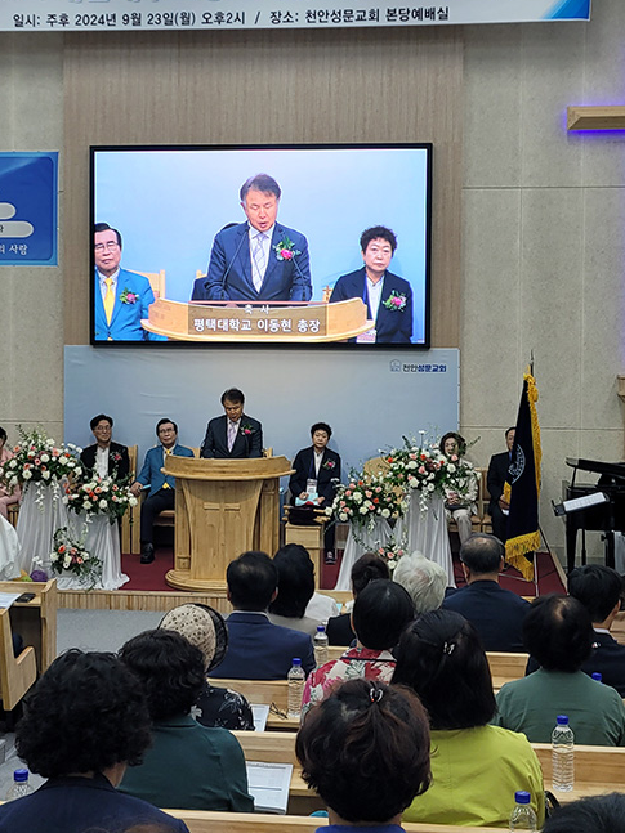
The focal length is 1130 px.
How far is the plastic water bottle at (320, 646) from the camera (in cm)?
439.5
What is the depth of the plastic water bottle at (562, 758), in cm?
300.2
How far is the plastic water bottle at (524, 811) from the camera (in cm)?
256.2
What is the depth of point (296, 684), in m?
3.84
